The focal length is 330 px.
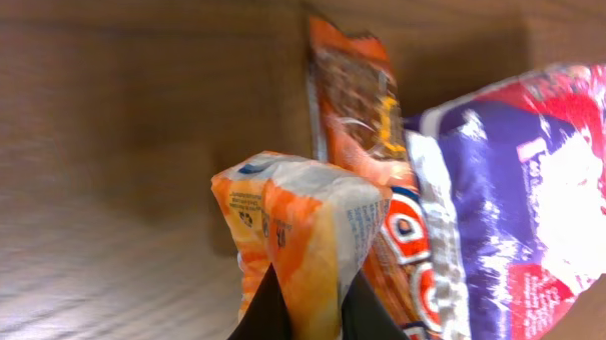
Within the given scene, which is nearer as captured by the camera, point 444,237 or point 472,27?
point 444,237

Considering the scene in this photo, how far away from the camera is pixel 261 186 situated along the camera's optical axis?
0.294 ft

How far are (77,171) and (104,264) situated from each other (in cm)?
3.6

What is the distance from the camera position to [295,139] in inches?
5.91

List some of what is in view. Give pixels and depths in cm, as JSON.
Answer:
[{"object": "purple-and-red packet", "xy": [519, 209], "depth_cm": 14.1}, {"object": "orange-and-white snack packet", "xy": [300, 219], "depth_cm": 6.8}, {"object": "orange-brown packet", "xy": [355, 99], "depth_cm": 13.9}]

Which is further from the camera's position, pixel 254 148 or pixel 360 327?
pixel 254 148

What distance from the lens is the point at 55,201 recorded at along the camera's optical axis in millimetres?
111

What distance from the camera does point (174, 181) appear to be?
0.420 ft

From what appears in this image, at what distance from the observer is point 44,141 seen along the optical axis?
4.25 inches

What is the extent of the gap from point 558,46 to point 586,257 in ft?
0.572

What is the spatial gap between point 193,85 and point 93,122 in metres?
0.037

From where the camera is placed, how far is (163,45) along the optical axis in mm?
121

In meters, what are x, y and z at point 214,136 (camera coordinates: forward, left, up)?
(0.133, 0.036, 0.014)

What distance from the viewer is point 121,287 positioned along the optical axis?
0.123 metres

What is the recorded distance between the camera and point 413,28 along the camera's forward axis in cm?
17.6

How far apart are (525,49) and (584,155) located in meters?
0.111

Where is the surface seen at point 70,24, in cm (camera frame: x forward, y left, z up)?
(10.7, 7.7, 4.8)

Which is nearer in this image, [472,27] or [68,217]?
[68,217]
